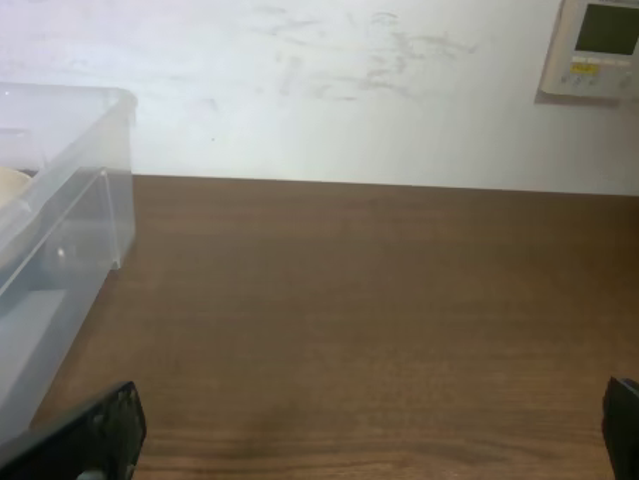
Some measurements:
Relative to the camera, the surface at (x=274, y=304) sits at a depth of 393 mm.
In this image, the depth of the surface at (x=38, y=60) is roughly 545 mm.
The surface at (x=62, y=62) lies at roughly 546 mm from the camera.
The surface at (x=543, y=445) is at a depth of 278 mm.
